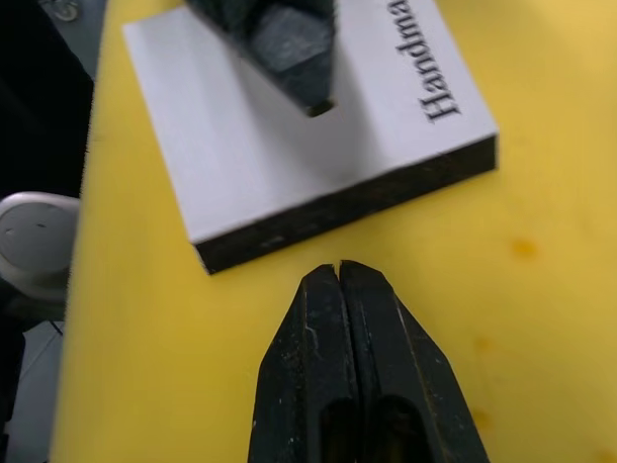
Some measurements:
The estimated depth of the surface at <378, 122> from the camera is 10.6 centimeters.
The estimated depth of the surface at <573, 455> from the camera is 8.2 centimeters.
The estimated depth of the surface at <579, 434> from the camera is 8.4 centimeters.
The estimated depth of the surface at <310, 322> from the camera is 7.1 centimeters.
